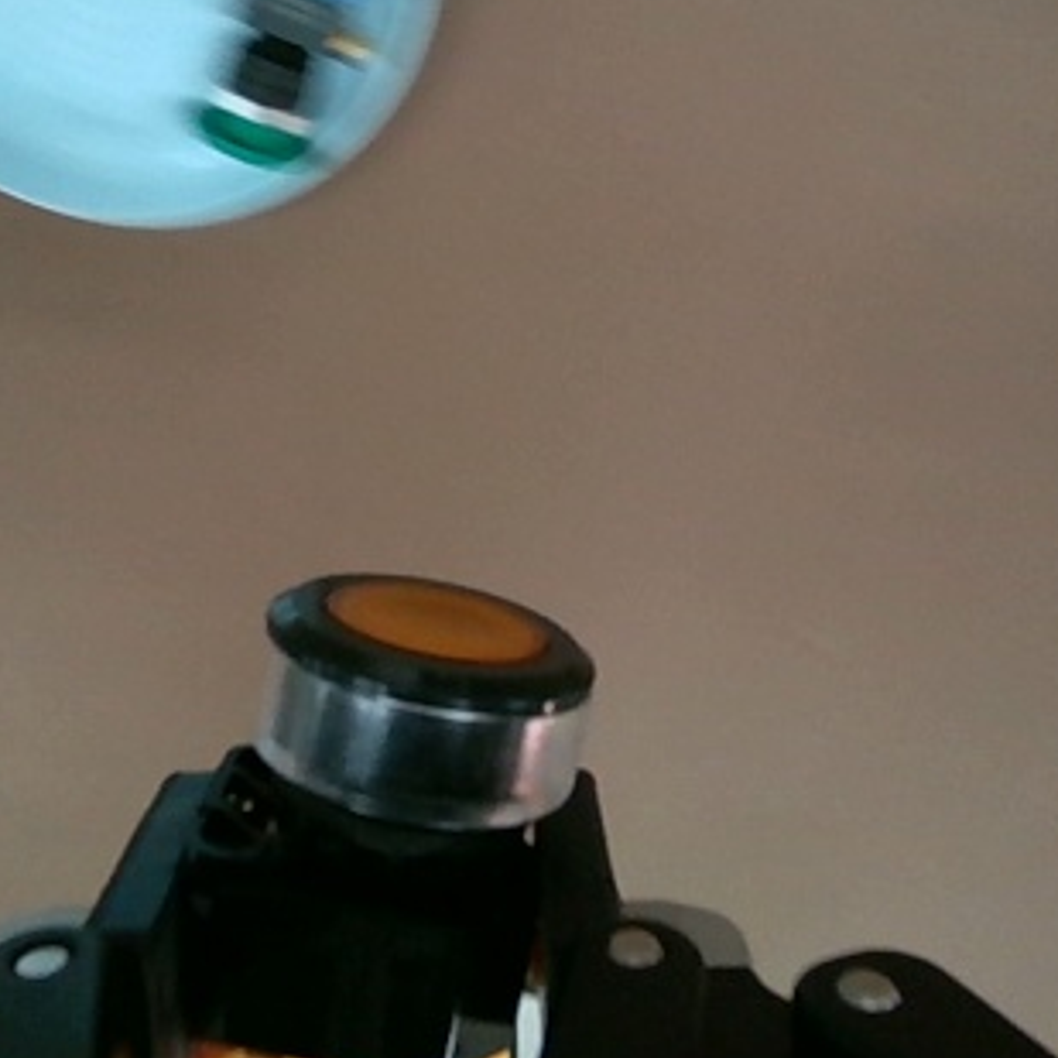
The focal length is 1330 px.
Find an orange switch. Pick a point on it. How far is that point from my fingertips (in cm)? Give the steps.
Where the fingertips would meet: pixel (379, 845), depth: about 16.4 cm
Orange switch: pixel (422, 700), depth: about 12.7 cm
Forward = object depth - fingertip depth = 12.7 - 16.4 = -3.7 cm
Right of the fingertips: about 0.6 cm
Down from the fingertips: about -2.8 cm
Total distance = sqrt(forward^2 + right^2 + down^2) = sqrt((-3.7)^2 + 0.6^2 + (-2.8)^2) = 4.7 cm
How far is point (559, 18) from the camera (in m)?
0.399
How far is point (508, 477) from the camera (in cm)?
47.8
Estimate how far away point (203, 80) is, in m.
0.408
